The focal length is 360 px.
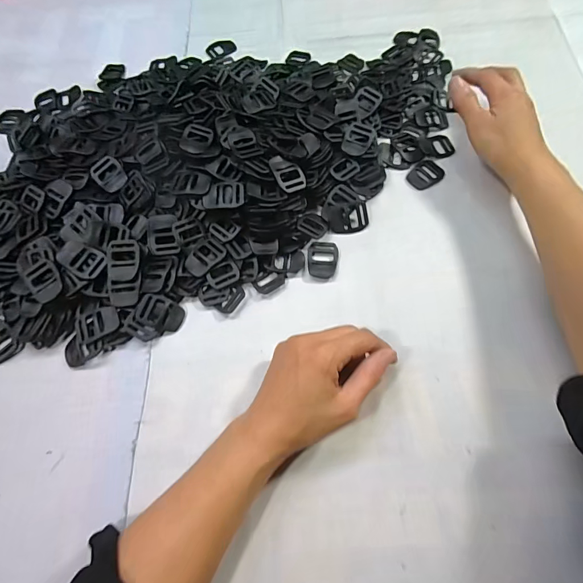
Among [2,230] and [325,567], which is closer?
[325,567]

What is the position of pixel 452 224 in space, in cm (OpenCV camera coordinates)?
(16.0, -6.6, 35.6)

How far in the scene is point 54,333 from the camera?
1.057 ft

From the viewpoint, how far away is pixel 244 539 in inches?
10.29

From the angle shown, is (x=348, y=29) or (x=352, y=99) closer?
(x=352, y=99)

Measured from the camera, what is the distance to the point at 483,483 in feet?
0.879

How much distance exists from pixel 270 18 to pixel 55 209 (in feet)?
1.313

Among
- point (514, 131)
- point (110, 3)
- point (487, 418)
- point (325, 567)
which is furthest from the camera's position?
point (110, 3)

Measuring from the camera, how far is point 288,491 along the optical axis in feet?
0.893

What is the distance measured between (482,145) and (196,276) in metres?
0.292

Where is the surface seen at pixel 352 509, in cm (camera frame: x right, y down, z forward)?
(4.6, 16.2, 26.7)

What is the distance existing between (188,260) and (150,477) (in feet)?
0.601

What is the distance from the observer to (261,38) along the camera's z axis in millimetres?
492

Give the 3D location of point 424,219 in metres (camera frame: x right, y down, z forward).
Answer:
(0.134, -0.072, 0.361)

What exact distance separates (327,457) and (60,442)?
217mm

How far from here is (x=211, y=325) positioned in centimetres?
32.6

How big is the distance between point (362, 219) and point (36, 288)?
30.7 centimetres

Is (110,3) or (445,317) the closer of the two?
(445,317)

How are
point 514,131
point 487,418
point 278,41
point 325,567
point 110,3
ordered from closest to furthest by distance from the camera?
point 325,567 → point 487,418 → point 514,131 → point 278,41 → point 110,3

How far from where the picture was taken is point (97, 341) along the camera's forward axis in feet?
1.023

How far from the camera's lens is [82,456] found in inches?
11.36

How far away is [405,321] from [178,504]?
0.738ft

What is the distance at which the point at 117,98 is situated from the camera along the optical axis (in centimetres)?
43.2
